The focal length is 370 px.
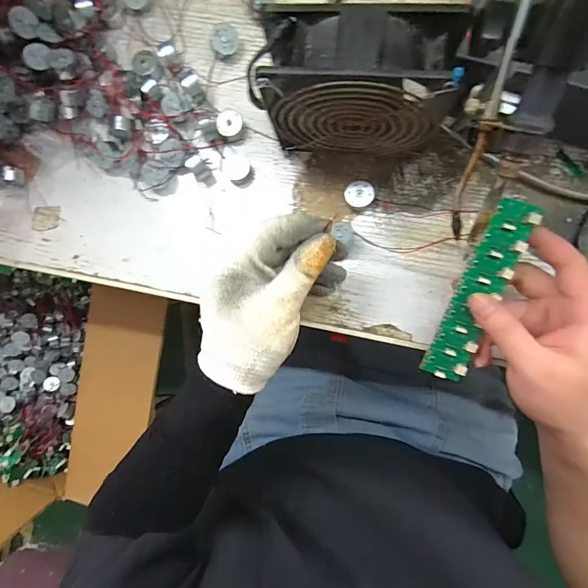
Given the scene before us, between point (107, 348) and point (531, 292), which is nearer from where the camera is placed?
point (531, 292)

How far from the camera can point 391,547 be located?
291 mm

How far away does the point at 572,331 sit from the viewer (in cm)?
24.5

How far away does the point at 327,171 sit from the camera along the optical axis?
1.083 feet

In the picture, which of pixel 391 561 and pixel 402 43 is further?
pixel 391 561

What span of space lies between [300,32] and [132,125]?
18.7cm

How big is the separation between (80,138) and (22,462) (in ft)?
1.669

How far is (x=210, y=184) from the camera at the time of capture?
13.35 inches

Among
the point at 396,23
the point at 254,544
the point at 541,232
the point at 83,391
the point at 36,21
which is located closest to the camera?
the point at 396,23

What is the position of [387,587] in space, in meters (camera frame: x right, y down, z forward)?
(0.065, 0.205, 0.255)

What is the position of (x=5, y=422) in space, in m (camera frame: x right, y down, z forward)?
(-0.452, 0.202, 0.555)

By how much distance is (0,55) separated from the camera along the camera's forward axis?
0.330 meters

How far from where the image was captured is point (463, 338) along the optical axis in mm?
282

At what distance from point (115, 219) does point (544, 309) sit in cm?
37.1

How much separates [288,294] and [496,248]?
152 mm

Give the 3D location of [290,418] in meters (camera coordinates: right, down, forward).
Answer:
(-0.005, 0.152, 0.442)

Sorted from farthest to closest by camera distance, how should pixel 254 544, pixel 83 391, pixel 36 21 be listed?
1. pixel 83 391
2. pixel 36 21
3. pixel 254 544

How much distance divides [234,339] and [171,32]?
0.985 ft

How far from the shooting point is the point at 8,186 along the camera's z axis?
1.085ft

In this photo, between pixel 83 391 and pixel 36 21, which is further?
pixel 83 391

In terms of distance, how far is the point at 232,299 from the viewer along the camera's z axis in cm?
23.5

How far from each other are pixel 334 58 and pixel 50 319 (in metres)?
0.568

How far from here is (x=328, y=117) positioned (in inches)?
10.26
